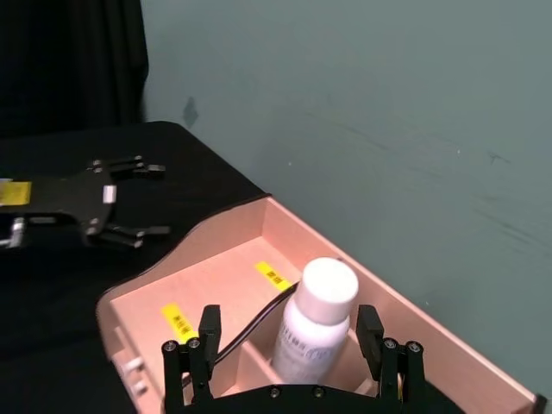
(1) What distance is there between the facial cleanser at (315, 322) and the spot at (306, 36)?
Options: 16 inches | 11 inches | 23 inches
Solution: 16 inches
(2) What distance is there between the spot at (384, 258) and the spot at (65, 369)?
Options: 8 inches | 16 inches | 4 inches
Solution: 16 inches
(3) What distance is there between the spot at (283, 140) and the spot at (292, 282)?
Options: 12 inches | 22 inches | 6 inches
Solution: 12 inches
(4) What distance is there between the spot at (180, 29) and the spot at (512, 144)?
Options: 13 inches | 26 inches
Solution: 26 inches
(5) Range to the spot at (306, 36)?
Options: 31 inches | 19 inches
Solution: 19 inches
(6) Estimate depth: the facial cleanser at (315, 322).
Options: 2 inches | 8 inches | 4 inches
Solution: 8 inches
